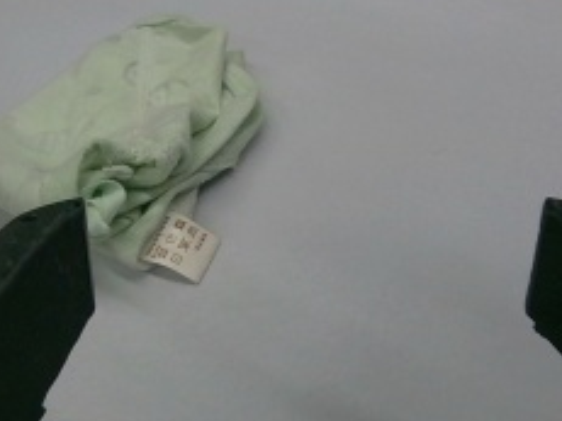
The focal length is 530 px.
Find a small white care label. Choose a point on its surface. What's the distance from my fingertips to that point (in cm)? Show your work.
Where the fingertips would meet: at (303, 217), depth ≈ 11.2 cm
Small white care label: at (181, 249), depth ≈ 18.3 cm
Ahead = object depth − fingertip depth = 18.3 − 11.2 = 7.1 cm
Right of the fingertips ≈ -3.7 cm
Down from the fingertips ≈ 1.5 cm
Total distance = √(ahead² + right² + down²) = √(7.1² + (-3.7)² + 1.5²) = 8.1 cm
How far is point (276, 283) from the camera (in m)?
0.17
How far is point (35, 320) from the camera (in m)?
0.07
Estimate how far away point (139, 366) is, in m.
0.15
